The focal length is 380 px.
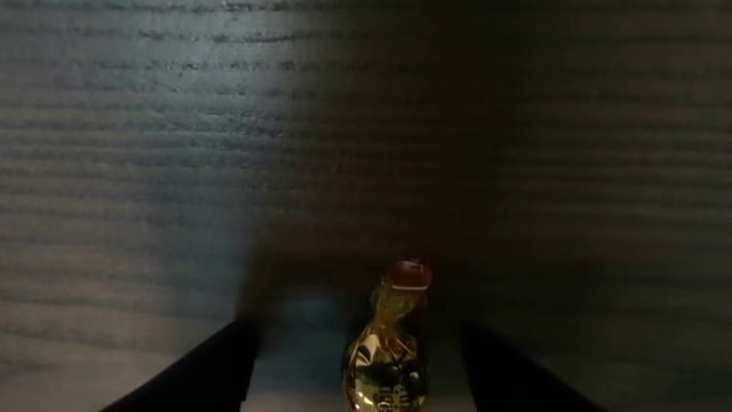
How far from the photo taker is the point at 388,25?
0.229 feet

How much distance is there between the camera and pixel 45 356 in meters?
0.097

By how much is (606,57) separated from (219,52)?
0.244 feet

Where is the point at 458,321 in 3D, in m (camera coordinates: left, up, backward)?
(-0.024, -0.028, -0.093)

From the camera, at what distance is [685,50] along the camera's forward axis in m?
0.071

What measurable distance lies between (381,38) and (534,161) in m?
0.041

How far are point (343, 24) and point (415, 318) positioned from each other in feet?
0.222

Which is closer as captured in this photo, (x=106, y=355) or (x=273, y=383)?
(x=273, y=383)

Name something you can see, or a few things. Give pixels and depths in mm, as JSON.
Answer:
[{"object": "gold-wrapped candy", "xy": [389, 357], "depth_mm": 82}]

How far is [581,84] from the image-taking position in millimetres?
73

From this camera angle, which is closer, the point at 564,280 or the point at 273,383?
the point at 273,383

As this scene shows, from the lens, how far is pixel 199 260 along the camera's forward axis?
3.43 inches

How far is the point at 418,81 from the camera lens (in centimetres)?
7.3

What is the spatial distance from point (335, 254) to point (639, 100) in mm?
71

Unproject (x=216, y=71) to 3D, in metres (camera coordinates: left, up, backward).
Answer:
(0.029, 0.027, -0.072)

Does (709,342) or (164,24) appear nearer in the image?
(164,24)

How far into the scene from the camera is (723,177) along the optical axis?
0.080 meters

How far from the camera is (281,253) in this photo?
87mm
